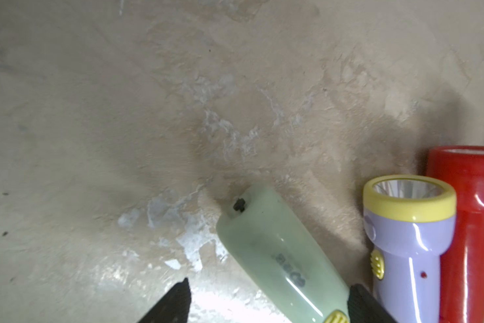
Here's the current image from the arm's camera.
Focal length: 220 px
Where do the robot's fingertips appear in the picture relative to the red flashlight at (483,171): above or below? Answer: In the picture, the robot's fingertips are below the red flashlight at (483,171).
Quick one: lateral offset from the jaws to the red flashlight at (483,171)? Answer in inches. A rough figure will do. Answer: About 5 in right, I think.
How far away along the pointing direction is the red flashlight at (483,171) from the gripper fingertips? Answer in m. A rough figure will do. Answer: 0.05 m more.
